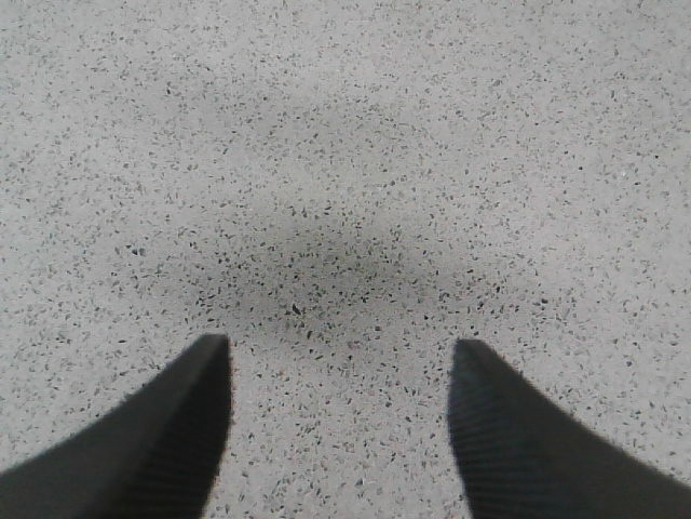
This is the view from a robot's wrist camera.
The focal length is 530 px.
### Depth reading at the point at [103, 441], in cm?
7.4 centimeters

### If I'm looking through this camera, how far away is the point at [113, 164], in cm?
28.1 centimeters

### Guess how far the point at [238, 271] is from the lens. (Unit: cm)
26.2 centimeters

